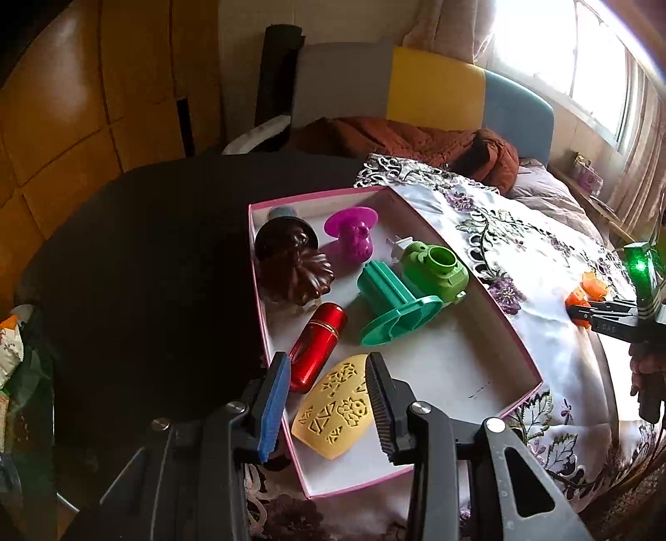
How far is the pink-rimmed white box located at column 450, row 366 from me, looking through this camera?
Maybe 18.1 centimetres.
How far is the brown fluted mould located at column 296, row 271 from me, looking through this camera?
Maybe 19.8 centimetres.
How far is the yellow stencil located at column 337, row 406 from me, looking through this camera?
Maybe 13.7 centimetres.
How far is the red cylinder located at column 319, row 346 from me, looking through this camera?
Maybe 17.2 centimetres.
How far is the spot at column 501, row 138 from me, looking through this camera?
Maybe 59.4 centimetres.
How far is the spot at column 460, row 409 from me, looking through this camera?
Maybe 15.7 centimetres.
